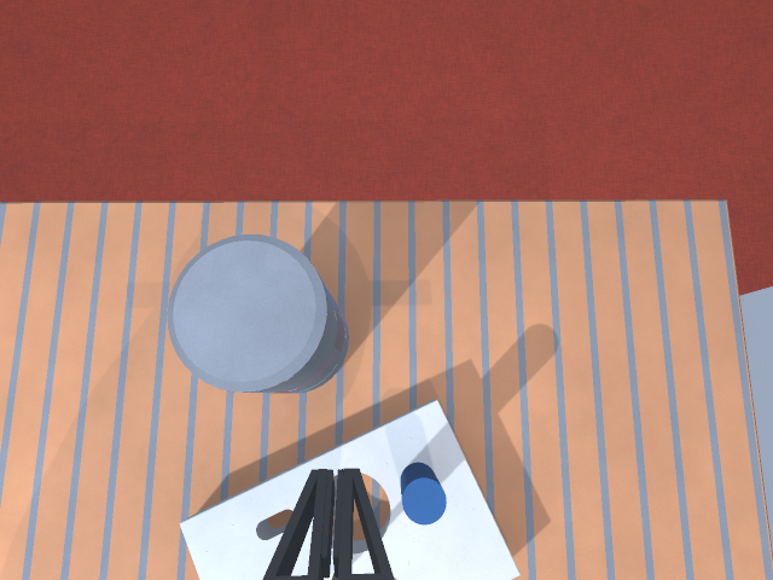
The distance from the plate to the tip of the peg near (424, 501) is 2.2 inches.
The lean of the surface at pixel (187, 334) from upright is 90 degrees.
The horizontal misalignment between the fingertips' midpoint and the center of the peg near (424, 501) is 1.5 inches.
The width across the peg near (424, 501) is 0.8 inches.
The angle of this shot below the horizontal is 79 degrees.
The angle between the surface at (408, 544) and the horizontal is 0 degrees.
